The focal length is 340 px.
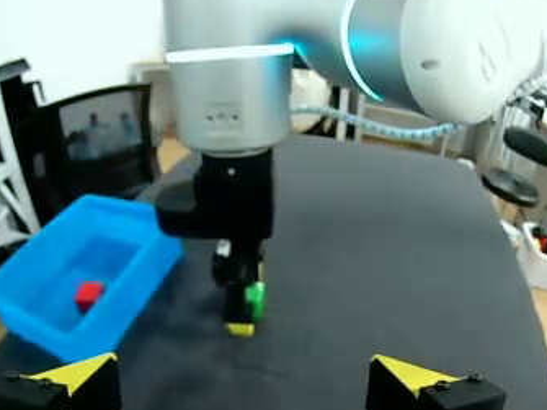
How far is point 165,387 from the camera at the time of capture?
28.7 centimetres

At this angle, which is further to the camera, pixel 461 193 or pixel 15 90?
pixel 15 90

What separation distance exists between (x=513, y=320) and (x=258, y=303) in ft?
1.15

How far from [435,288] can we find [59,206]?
4.156 feet

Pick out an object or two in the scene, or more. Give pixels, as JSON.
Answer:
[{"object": "red cube", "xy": [88, 298]}]

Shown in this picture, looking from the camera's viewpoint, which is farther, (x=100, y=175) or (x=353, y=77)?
(x=100, y=175)

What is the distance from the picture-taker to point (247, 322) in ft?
1.06

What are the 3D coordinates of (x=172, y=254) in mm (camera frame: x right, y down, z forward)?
(-131, 63, 431)

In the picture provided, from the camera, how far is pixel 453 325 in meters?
0.37

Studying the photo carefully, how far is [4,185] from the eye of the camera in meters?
1.28

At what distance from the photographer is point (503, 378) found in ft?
0.96

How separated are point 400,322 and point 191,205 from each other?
274 millimetres

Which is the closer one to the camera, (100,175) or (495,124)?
(100,175)

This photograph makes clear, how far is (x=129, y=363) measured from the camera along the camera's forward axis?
30.5cm

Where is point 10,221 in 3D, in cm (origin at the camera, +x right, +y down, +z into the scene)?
(-134.4, 5.6, 139.7)

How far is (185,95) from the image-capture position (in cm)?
23.7

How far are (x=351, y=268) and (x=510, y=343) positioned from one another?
0.25 meters

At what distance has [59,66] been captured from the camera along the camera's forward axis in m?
1.79
